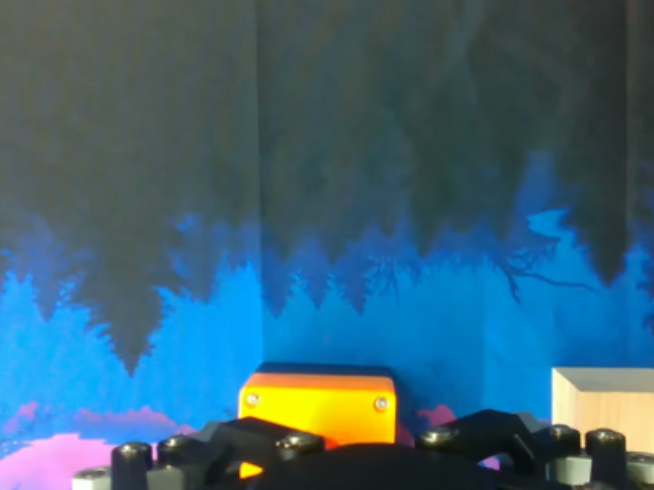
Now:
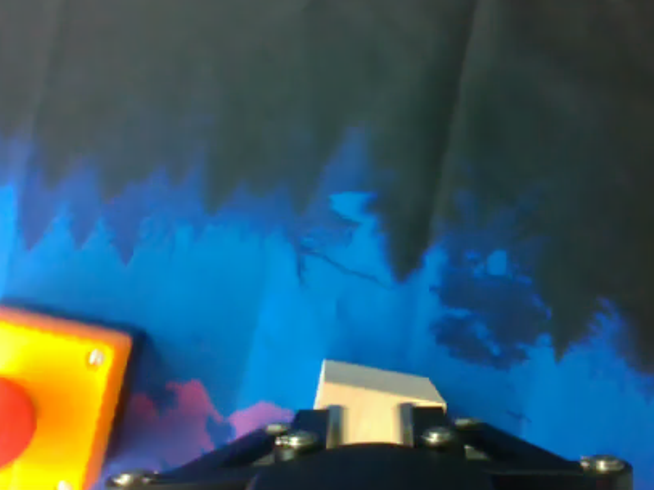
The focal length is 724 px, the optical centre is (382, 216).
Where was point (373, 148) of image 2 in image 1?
[559, 166]
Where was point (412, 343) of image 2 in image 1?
[628, 338]
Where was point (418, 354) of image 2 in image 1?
[636, 347]
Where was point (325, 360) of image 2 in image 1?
[554, 368]
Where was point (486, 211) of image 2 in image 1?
out of view
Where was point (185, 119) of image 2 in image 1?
[386, 174]
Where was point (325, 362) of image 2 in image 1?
[555, 369]
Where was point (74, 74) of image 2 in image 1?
[284, 154]
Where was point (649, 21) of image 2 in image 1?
out of view
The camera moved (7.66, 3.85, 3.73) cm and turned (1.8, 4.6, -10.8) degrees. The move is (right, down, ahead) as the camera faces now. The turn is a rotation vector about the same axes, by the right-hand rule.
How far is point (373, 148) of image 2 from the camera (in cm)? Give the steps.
In image 1: (559, 166)
Lens distortion: small
Corrected for the turn = (559, 166) rotated by (-1.8, -4.6, 10.8) degrees = (503, 217)
Shift in x = 503 − 373 = 130 px
Pixels from centre = 503 − 382 = 121 px
Depth = (focal length × move right − pixels from centre × move ahead) / shift = (724 × 7.66 − 121 × 3.73) / 130 = (5545.84 − 451.33) / 130 = 5094.51 / 130 = 39.2 cm
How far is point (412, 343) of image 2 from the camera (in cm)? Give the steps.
In image 1: (628, 338)
Lens distortion: small
Corrected for the turn = (628, 338) rotated by (-1.8, -4.6, 10.8) degrees = (538, 396)
Shift in x = 538 − 412 = 126 px
Pixels from centre = 538 − 382 = 156 px
Depth = (focal length × move right − pixels from centre × move ahead) / shift = (724 × 7.66 − 156 × 3.73) / 126 = (5545.84 − 581.88) / 126 = 4963.96 / 126 = 39.4 cm
